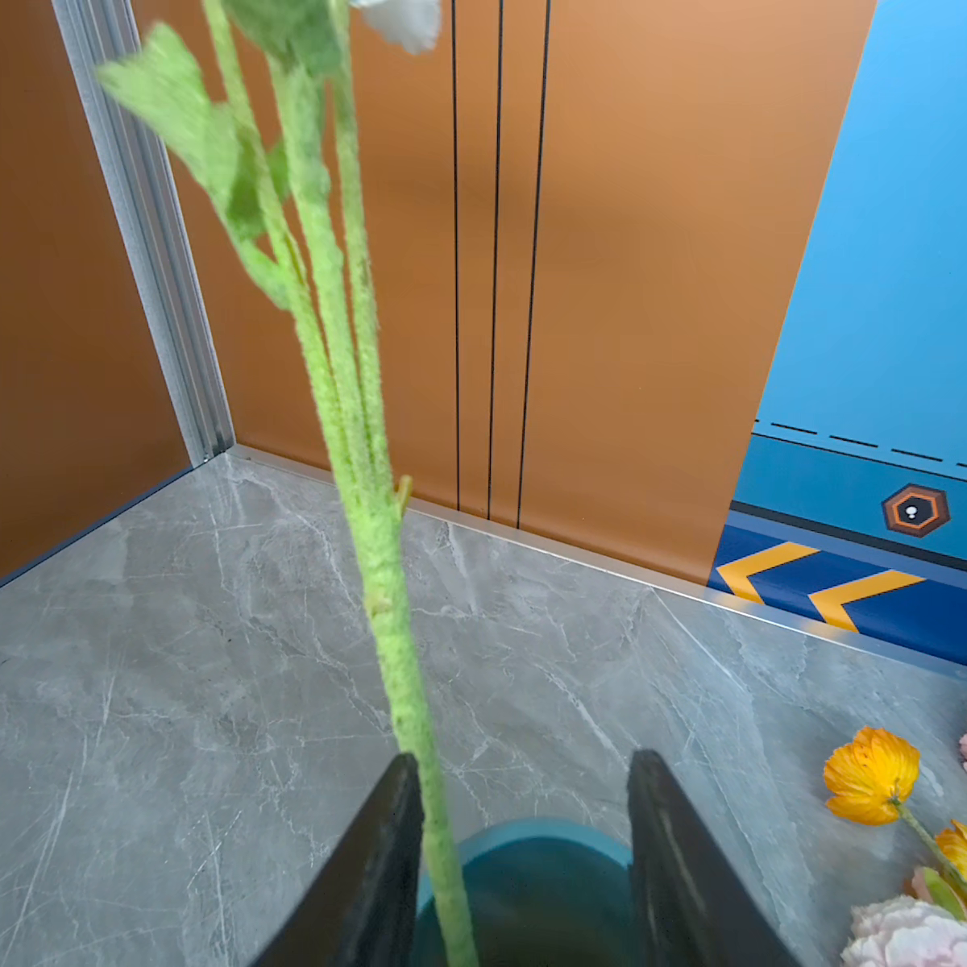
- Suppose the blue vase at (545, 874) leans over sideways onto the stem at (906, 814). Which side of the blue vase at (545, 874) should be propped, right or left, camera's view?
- right
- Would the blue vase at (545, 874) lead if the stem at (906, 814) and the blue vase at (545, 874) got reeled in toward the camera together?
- yes
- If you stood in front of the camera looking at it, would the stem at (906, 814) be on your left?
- yes
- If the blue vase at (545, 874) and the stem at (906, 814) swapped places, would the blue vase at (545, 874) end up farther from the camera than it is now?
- yes
